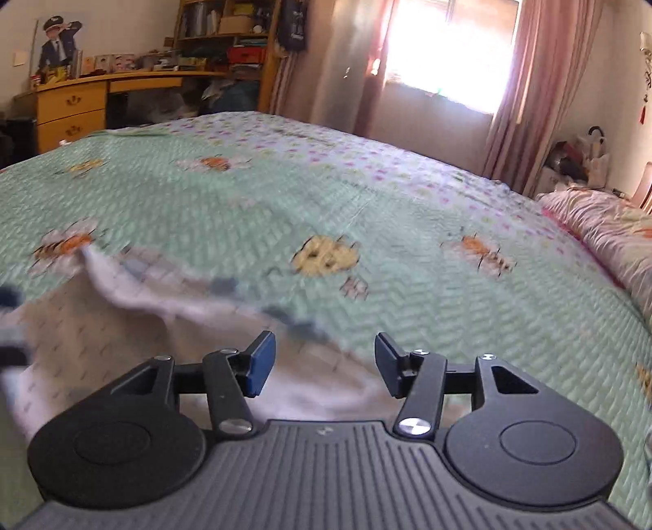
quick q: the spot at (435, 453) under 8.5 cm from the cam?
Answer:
yes
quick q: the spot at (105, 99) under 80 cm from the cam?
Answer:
no
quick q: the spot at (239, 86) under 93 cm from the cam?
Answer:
no
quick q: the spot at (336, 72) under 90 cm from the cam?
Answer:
no
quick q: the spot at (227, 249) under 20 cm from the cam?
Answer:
no
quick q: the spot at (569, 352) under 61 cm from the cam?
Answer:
yes
